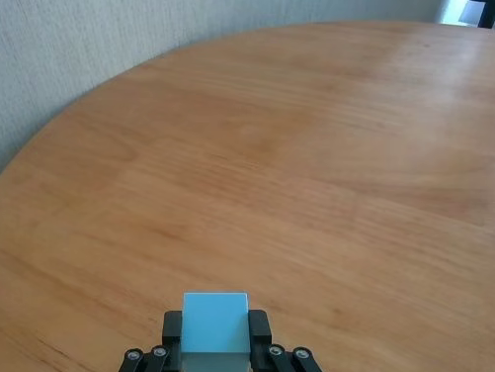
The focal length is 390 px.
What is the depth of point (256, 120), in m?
0.34
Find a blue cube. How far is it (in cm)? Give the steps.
Location: (213, 343)
Endpoints: (182, 335), (248, 335)
Size in the image = 248 - 182 = 66 px
Real size ≈ 2.8 cm
Depth = focal length * real size / size in the image = 390 * 2.8 / 66 = 16.5 cm
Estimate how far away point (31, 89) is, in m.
0.36
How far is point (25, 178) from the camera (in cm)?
30.8
